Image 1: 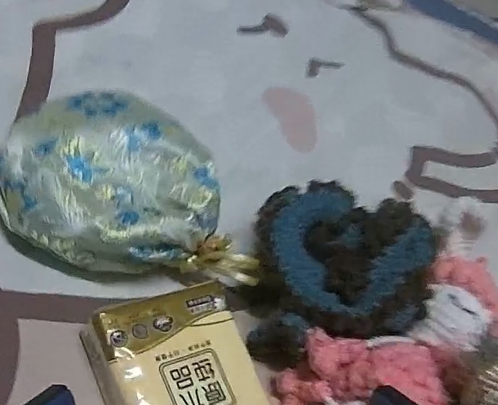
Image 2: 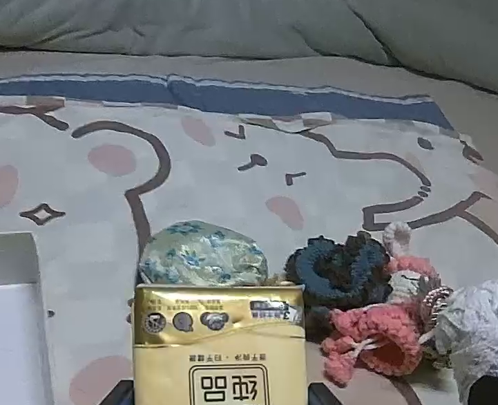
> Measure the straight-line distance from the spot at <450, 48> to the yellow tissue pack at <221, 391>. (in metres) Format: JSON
{"estimate_m": 0.880}
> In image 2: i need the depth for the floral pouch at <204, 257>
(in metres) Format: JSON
{"estimate_m": 0.374}
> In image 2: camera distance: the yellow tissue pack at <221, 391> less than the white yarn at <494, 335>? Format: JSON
{"estimate": true}
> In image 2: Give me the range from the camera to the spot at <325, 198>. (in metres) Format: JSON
{"estimate_m": 0.506}
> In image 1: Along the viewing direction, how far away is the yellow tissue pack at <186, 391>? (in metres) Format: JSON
{"estimate_m": 0.164}
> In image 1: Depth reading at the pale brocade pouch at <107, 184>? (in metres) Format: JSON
{"estimate_m": 0.188}
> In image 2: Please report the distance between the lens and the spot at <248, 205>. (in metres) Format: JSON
{"estimate_m": 0.472}
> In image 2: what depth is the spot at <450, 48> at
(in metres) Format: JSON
{"estimate_m": 0.856}
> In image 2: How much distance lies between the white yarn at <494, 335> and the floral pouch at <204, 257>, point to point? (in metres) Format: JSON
{"estimate_m": 0.226}
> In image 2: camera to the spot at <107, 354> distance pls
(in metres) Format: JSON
{"estimate_m": 0.318}
